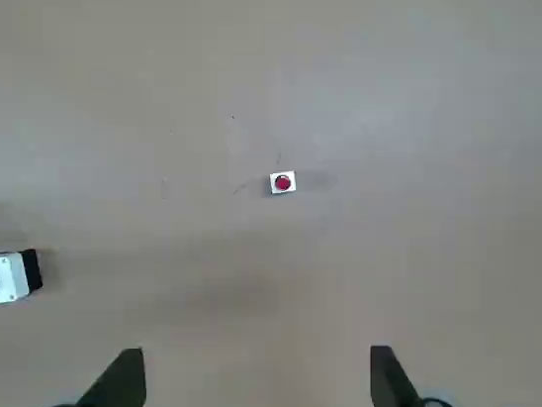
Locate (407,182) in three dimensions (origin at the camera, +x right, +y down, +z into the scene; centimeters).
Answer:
(22.4, -3.4, 62.0)

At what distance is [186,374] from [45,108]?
1.669 ft

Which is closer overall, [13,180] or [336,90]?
[336,90]

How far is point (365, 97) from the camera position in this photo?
0.612 m

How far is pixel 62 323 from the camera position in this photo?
2.198ft

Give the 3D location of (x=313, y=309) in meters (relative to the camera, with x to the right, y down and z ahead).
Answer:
(0.072, 0.180, 0.644)

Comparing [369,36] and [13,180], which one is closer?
[369,36]

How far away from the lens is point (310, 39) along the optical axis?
60.9 centimetres

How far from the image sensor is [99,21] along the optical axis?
62.4cm

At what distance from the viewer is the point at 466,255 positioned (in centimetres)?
62.4

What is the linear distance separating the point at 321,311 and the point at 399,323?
0.133 meters

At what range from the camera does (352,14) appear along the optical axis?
0.603 meters

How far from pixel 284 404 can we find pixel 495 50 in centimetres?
68.3

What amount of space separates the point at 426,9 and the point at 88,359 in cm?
81.3

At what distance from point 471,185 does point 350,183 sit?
19.7cm

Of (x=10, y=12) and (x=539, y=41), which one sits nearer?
(x=539, y=41)

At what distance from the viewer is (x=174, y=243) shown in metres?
0.648

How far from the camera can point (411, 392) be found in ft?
0.337

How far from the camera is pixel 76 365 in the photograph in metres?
0.674

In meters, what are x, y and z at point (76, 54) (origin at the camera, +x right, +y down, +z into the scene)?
(-0.313, -0.239, 0.631)

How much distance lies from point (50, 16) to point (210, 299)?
20.69 inches
